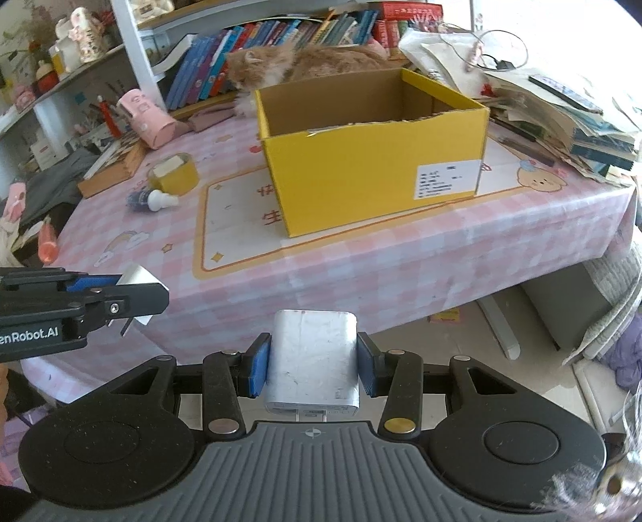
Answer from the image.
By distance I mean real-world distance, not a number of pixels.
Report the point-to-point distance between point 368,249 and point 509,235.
19.4 cm.
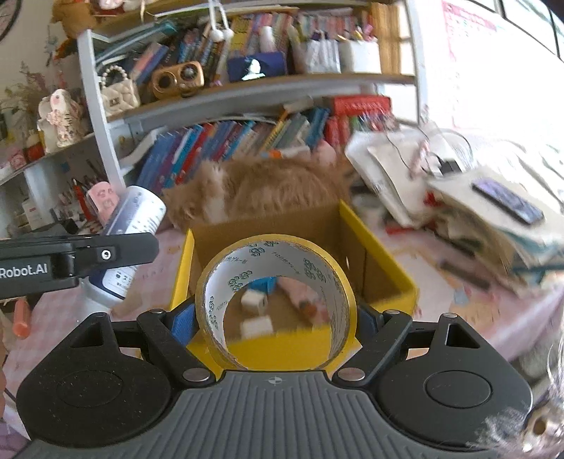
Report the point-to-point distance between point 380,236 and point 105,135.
71.9 cm.
